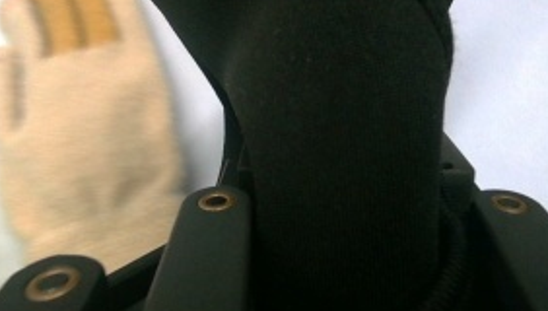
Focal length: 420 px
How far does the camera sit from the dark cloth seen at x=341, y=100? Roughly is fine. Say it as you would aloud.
three inches

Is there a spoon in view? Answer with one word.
No

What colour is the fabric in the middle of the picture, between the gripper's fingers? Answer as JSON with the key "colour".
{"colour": "black"}

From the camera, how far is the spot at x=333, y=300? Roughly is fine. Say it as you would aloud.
three inches

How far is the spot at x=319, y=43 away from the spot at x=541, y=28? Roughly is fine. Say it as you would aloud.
eight inches

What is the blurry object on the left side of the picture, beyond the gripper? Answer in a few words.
a beige glove

